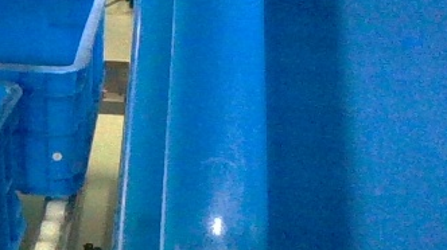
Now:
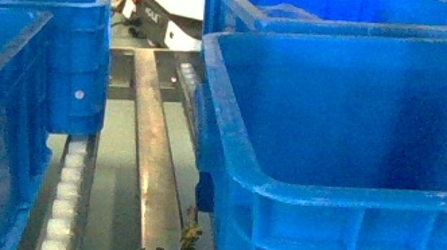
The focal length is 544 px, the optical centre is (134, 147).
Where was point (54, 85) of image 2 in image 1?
[30, 146]
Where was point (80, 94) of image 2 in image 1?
[58, 156]
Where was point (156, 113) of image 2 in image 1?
hidden
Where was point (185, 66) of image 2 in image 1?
hidden
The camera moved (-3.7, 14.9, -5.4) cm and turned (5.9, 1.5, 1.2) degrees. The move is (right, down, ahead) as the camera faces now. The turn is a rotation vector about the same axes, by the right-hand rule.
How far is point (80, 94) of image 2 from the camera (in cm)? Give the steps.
Match in image 1: (58, 156)
Lens distortion: small
With the camera's turn undone = (58, 156) rotated by (-5.9, -1.5, -1.2) degrees = (44, 214)
Disparity in y = 214 − 94 = 120 px
Pixels from centre = 214 − 147 = 67 px
Depth = (focal length × move down − pixels from centre × move ahead) ÷ disparity = (544 × 14.9 − 67 × (-5.4)) ÷ 120 = (8105.6 − (-361.8)) ÷ 120 = 8467.4 ÷ 120 = 70.6 cm
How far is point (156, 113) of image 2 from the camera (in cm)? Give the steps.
Match in image 1: hidden, so can't triangulate
Depth by eye ≈ 74.2 cm
